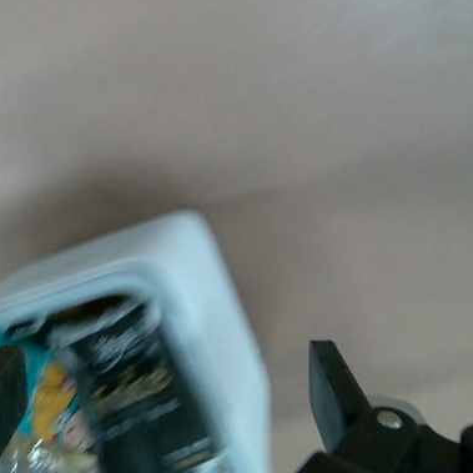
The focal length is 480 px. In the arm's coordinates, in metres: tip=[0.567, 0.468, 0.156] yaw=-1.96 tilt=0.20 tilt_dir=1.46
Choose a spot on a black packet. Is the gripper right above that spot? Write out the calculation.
Black packet: pixel (129, 386)
Going straight down, the gripper lands at: (190, 304)
Gap right in the picture ≈ -0.023 m
Gap up in the picture ≈ -0.032 m
Picture right, in the arm's axes = (cos(yaw), sin(yaw)) = (cos(-1.96), sin(-1.96)) = (-0.379, -0.925)
Picture up, in the arm's axes = (-sin(yaw), cos(yaw)) = (0.925, -0.379)
Move = gap right × picture right + gap up × picture up = -0.023 × (-0.379, -0.925) + (-0.032) × (0.925, -0.379) = (-0.021, 0.033) m
Goal = tip + move = (0.567, 0.468) + (-0.021, 0.033) = (0.546, 0.501) m
Distance to move = √((-0.021)² + 0.033²) = 0.039 m
Lined up (within 0.02 m)? 0.039 ≥ 0.02, so no
